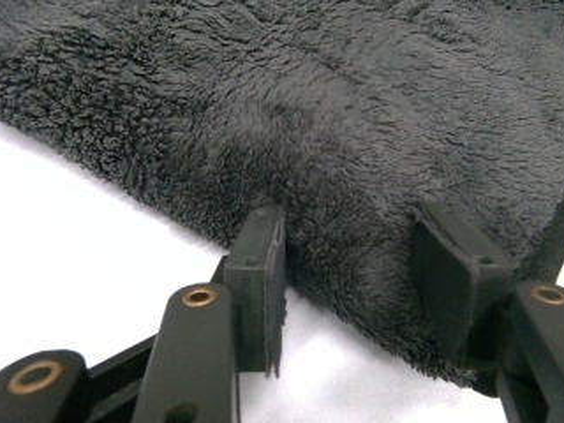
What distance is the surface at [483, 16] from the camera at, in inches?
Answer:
5.9 inches.
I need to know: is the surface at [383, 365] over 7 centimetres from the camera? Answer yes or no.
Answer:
Yes.
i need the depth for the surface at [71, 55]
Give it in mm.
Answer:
110 millimetres.
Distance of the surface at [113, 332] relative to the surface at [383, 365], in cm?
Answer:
7.9 centimetres.
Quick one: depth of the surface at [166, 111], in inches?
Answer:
4.3 inches.
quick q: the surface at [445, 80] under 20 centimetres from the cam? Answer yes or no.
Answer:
Yes.
